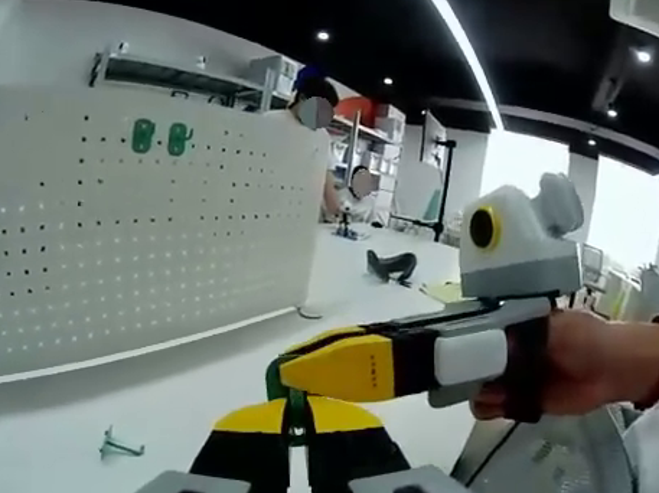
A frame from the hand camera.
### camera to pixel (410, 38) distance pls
The camera is 298.0 centimeters from pixel (410, 38).

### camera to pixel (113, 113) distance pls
The camera is 26.9 centimeters from pixel (113, 113).

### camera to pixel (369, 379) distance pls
The camera is 11.4 centimeters from pixel (369, 379).

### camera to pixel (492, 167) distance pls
The camera is 484.5 centimeters from pixel (492, 167).

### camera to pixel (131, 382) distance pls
The camera is 31.2 centimeters from pixel (131, 382).

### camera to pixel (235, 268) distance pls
The camera is 49.1 centimeters from pixel (235, 268).

